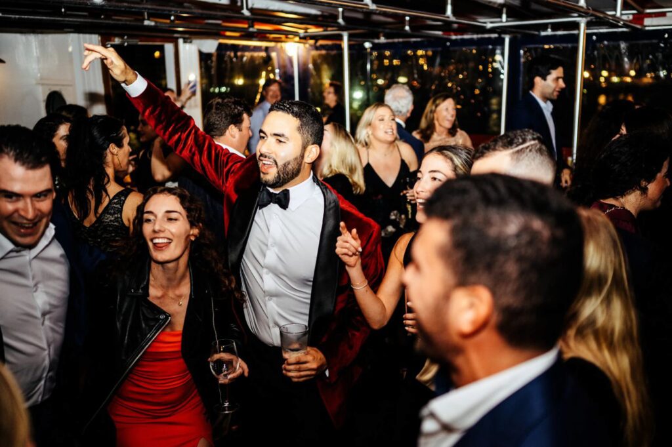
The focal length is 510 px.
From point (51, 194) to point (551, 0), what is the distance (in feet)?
8.16

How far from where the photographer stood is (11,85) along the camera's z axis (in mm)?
4680

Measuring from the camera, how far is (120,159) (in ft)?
9.75

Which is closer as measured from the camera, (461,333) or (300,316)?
(461,333)

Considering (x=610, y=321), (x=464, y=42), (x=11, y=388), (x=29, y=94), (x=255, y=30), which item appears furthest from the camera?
(x=464, y=42)

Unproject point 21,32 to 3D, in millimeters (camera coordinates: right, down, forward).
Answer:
(-2876, -1748, 4691)

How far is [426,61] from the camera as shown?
278 inches

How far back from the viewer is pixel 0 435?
2.74 ft

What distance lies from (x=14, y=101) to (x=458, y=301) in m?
5.14

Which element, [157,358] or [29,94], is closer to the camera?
[157,358]

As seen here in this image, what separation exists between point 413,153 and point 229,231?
8.31ft

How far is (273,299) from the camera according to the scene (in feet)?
7.42

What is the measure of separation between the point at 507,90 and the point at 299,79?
3.22m

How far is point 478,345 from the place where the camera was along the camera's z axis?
909mm

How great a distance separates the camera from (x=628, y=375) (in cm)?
112

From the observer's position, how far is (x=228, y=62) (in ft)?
22.9

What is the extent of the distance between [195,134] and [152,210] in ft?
1.93

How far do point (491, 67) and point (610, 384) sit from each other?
608 cm

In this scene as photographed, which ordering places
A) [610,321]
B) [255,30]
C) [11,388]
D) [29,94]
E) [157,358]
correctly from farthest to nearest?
[29,94] > [255,30] > [157,358] > [610,321] > [11,388]

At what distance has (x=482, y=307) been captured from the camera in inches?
34.5

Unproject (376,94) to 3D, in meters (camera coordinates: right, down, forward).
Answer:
(0.60, -1.93, 7.67)

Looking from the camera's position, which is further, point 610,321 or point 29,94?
point 29,94

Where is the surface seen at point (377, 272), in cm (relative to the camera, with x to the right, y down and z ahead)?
(18, 22, 225)
